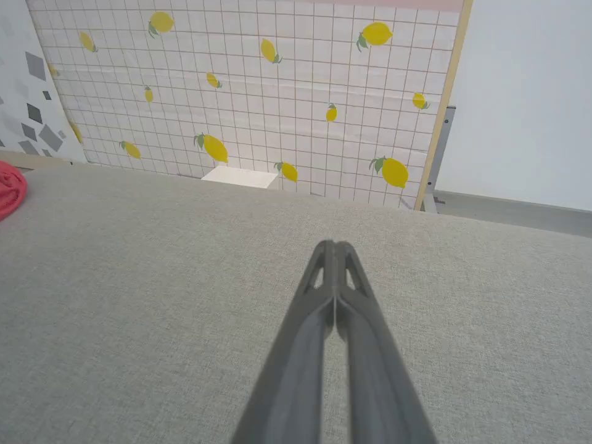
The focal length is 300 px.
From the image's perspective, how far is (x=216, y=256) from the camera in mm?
334

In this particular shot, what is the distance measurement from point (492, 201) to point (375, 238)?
2.890 ft

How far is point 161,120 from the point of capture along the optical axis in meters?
1.044

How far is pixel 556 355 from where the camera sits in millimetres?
224

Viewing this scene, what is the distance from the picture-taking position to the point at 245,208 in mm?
423

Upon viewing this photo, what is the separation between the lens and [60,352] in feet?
0.810

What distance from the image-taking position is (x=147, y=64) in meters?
0.946

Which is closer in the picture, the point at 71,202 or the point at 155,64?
the point at 71,202

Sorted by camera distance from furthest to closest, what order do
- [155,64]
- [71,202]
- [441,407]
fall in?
[155,64] → [71,202] → [441,407]

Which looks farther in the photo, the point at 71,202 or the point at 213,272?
the point at 71,202

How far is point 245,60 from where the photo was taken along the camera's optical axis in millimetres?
851

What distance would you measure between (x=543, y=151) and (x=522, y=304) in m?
0.870

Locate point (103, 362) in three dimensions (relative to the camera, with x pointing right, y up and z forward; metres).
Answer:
(-0.145, -0.106, 0.239)

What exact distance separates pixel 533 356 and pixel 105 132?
134.4 centimetres

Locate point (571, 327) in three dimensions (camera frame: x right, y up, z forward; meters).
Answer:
(0.247, -0.095, 0.246)

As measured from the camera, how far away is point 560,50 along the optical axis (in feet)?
2.385

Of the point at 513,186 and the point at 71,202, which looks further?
the point at 513,186

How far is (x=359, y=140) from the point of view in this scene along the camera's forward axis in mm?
869

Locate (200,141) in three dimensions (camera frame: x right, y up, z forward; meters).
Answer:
(-0.313, 0.267, 1.041)

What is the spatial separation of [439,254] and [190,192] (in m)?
0.353

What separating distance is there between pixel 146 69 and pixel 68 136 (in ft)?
1.629

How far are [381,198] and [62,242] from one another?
787 mm

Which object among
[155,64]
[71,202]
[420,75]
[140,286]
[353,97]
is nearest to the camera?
[140,286]
